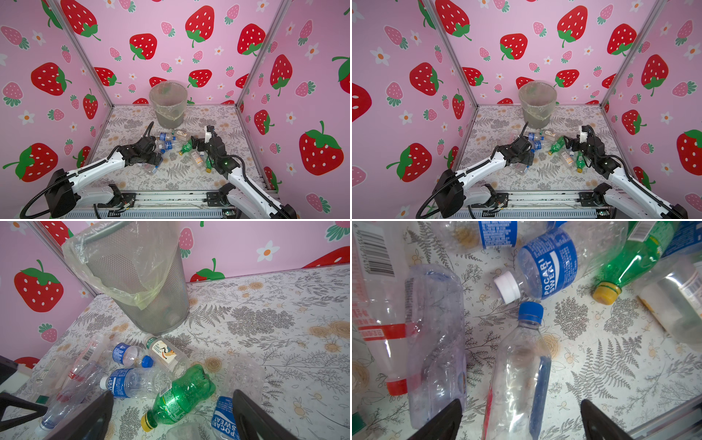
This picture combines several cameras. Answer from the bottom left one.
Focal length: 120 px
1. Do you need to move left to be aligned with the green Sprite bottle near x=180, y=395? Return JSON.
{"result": false}
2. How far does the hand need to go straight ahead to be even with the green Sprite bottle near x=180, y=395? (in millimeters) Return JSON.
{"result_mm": 86}
